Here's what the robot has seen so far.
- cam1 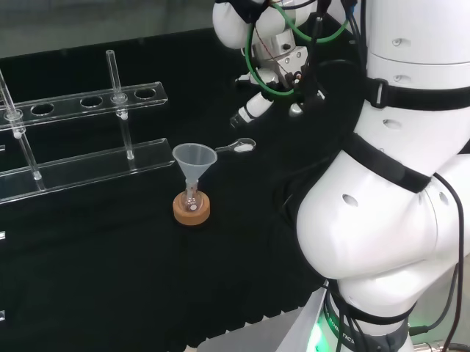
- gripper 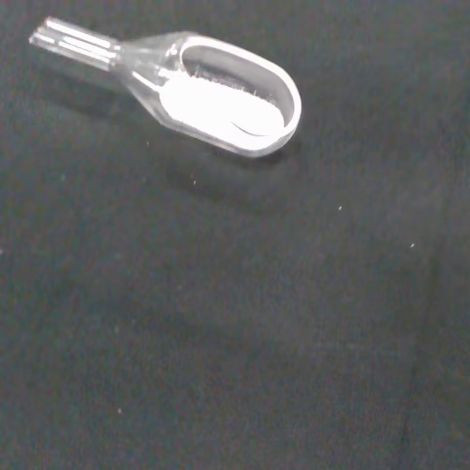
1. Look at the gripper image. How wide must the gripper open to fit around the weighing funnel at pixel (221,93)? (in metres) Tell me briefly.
Roughly 0.032 meters.
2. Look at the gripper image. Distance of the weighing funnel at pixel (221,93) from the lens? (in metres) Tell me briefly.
Close to 0.225 meters.
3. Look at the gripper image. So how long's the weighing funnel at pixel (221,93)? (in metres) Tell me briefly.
0.109 meters end to end.
